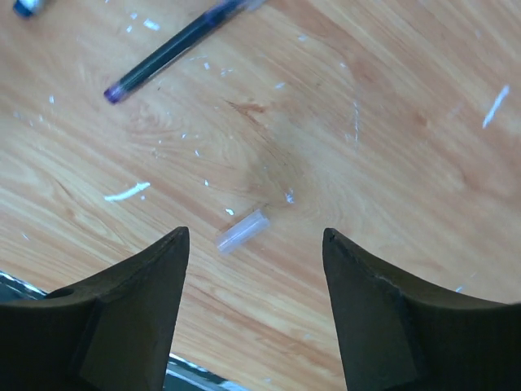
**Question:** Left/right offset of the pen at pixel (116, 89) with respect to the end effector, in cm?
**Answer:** left by 7.8 cm

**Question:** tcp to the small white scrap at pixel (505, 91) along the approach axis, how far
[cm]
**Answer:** 9.7 cm

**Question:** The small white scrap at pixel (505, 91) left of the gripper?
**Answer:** no

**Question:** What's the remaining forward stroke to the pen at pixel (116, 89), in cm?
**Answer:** 8.7 cm

